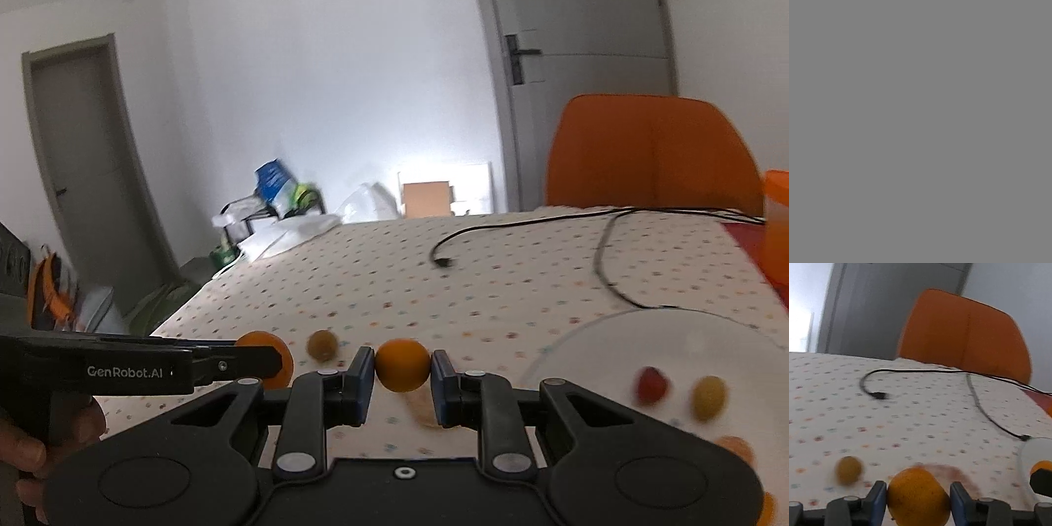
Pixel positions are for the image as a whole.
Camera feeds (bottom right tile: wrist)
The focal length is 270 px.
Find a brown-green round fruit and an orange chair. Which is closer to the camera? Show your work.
Brown-green round fruit: pixel (849, 470), depth ≈ 23.0 cm
Orange chair: pixel (967, 338), depth ≈ 81.3 cm
Depths: 23.0 < 81.3
Closer to the camera: brown-green round fruit
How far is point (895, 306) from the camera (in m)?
1.61
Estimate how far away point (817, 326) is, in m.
1.50
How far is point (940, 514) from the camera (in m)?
0.13
